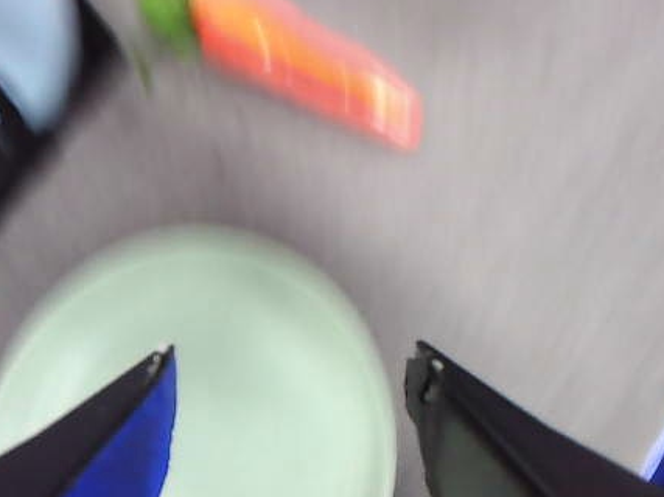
Question: Find the carrot and give the pixel. If it isn't there, say 'null'.
Answer: (307, 55)

Question: How far is the plate at (238, 395) located from pixel (201, 6)? Answer in a sentence. If it isn't there, say 'null'.
Answer: I get 21.4 centimeters.

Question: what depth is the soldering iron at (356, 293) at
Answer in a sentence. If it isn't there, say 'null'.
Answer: null

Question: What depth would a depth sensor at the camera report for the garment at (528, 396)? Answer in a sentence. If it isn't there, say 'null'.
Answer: null

